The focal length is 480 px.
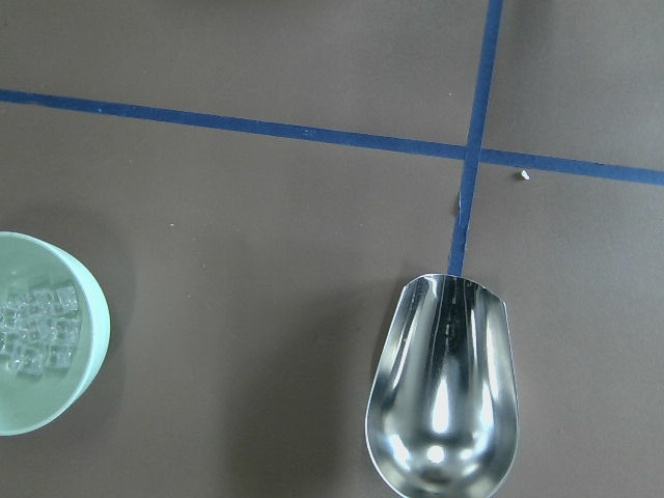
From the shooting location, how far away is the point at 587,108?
34.0cm

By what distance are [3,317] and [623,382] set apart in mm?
456

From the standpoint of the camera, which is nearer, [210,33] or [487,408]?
[487,408]

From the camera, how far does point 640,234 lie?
33.5cm

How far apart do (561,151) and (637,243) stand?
0.08m

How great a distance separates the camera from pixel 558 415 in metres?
0.34

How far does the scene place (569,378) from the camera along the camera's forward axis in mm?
337

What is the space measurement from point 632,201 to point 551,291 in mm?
84

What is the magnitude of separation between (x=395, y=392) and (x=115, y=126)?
0.29 m

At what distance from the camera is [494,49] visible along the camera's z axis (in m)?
0.35

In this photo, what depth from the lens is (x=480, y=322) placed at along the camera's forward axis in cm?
32.9

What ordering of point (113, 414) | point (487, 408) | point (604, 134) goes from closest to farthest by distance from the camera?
point (487, 408) → point (604, 134) → point (113, 414)

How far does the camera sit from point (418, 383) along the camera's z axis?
0.33 meters

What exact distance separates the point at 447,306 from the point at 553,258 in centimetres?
8.4

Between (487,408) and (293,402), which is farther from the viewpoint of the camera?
(293,402)

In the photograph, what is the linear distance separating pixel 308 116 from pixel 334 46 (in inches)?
2.21

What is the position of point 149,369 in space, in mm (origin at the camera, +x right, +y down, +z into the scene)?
(-140, 93, 366)

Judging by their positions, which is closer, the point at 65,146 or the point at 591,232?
the point at 591,232

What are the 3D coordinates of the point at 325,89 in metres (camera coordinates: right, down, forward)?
(-0.006, -0.118, 0.359)

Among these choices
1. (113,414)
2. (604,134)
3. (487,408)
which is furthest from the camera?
(113,414)

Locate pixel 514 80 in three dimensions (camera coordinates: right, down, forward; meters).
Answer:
(0.130, -0.121, 0.346)

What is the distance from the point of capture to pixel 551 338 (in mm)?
339

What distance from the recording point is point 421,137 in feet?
1.15
